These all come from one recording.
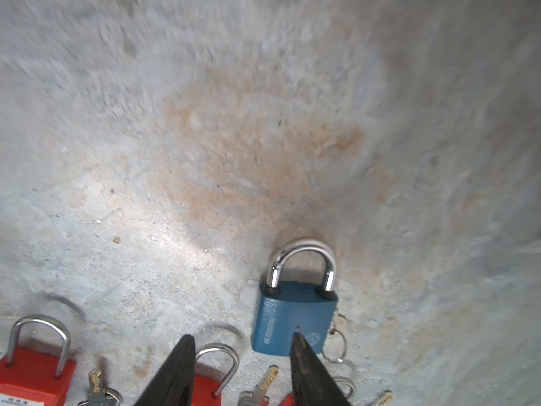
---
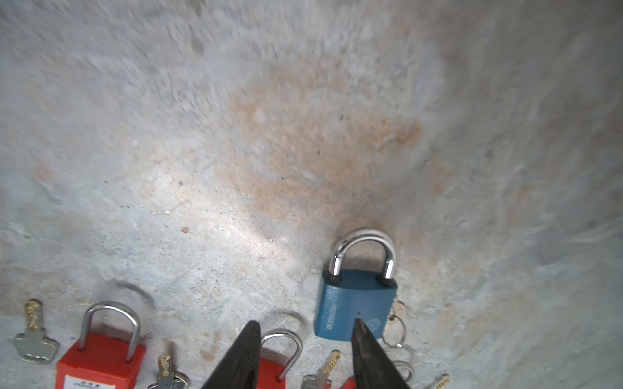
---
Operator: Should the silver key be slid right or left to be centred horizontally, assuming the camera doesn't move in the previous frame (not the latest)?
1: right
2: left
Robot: 1
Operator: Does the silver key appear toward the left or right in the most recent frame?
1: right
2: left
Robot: 2
